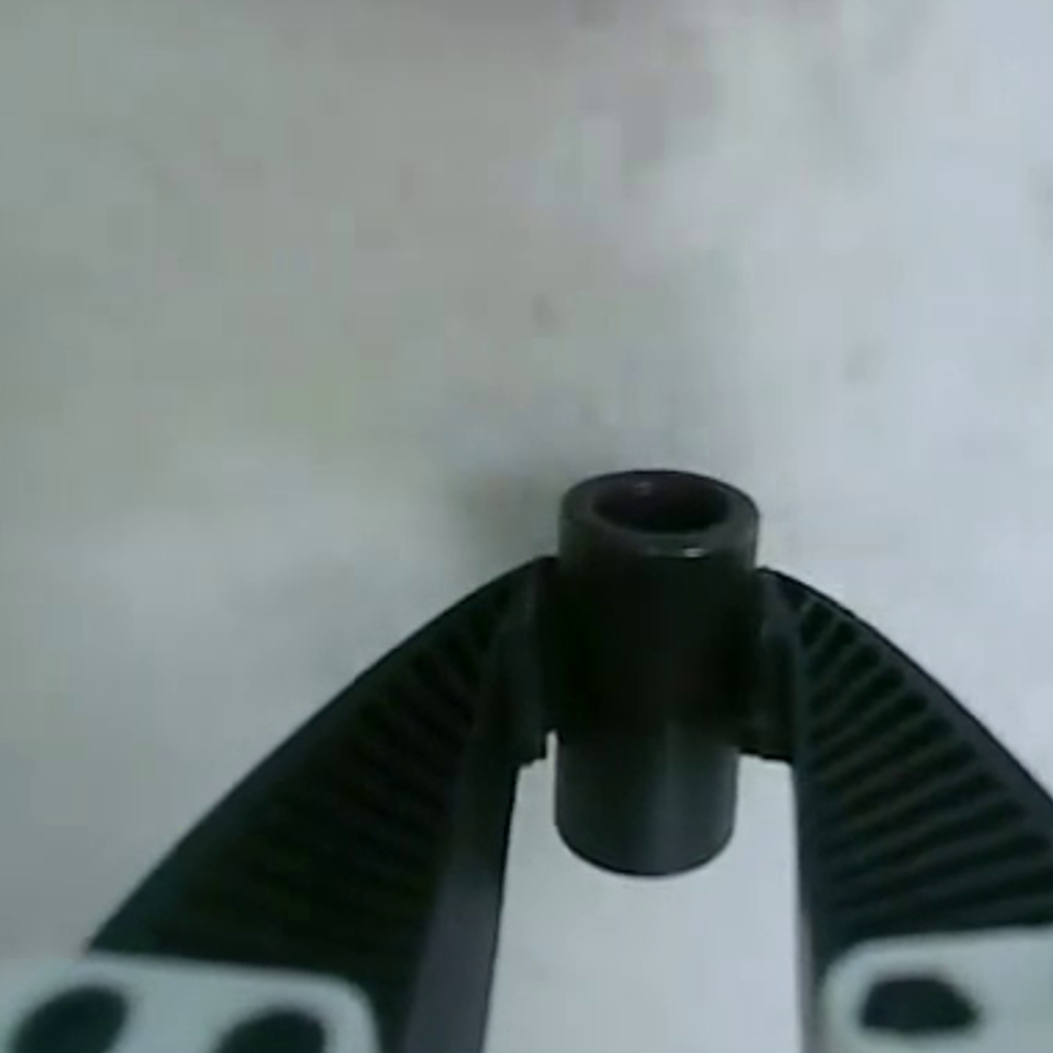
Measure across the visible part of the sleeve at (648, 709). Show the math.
Actual size ~ 4.0 cm
Edges: (637, 873), (666, 472)
Size in the image = sqrt((666 - 637)**2 + (873 - 472)**2) = 402 px
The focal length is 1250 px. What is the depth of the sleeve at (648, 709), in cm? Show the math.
Distance from the camera = focal length * actual size / size in the image = 1250 * 4.0 / 402 = 12.4 cm
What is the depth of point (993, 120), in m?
0.12
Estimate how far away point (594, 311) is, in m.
0.13
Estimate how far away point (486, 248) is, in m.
0.13
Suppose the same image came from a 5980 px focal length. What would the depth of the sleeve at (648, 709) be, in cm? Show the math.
Distance from the camera = focal length * actual size / size in the image = 5980 * 4.0 / 402 = 59.5 cm
